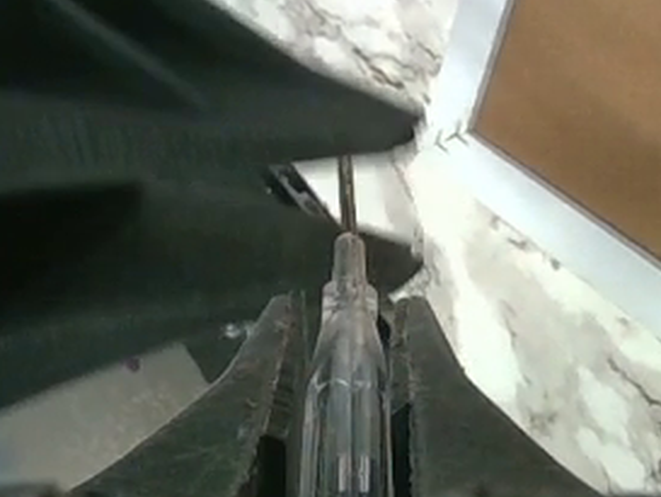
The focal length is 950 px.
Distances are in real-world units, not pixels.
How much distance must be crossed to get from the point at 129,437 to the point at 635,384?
381 mm

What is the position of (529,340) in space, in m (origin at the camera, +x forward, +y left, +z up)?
(0.322, -0.068, -0.031)

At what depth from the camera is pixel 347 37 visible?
36.3 cm

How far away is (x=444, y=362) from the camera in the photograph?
0.367ft

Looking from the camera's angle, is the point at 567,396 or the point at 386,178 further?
the point at 386,178

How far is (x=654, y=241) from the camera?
250 mm

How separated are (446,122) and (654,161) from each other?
0.07 m

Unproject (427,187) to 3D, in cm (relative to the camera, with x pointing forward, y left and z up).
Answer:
(34.6, -3.6, 2.2)

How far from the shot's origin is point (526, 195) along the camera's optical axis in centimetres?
27.7

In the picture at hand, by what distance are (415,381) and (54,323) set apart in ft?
0.33

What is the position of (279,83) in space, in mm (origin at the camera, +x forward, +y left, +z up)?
(172, 9, 30)

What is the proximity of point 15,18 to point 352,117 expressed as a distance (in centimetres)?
6.5

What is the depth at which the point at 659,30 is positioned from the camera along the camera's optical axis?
9.24 inches

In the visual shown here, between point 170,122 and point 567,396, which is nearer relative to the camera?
point 170,122

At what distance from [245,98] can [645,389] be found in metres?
0.18

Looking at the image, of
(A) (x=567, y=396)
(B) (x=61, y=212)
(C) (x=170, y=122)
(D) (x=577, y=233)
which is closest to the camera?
(C) (x=170, y=122)

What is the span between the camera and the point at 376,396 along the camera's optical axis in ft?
0.37

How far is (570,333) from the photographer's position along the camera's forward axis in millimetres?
307

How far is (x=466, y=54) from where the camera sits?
283 millimetres

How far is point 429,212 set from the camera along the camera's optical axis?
0.35 metres

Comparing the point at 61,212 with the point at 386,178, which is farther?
the point at 386,178

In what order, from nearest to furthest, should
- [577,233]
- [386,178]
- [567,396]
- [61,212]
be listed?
1. [61,212]
2. [577,233]
3. [567,396]
4. [386,178]
